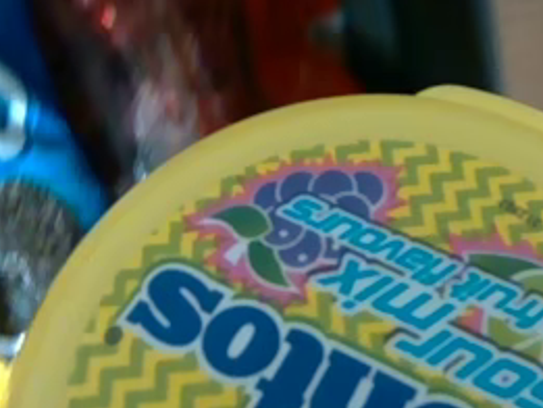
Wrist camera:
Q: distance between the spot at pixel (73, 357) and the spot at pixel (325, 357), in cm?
roughly 2.3 cm

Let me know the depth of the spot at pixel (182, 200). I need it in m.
roughly 0.071 m

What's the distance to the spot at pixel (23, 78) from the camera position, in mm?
roughly 129 mm

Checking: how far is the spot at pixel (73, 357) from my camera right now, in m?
roughly 0.064 m

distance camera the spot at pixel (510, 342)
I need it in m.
roughly 0.058 m

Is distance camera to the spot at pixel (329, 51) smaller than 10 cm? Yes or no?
no

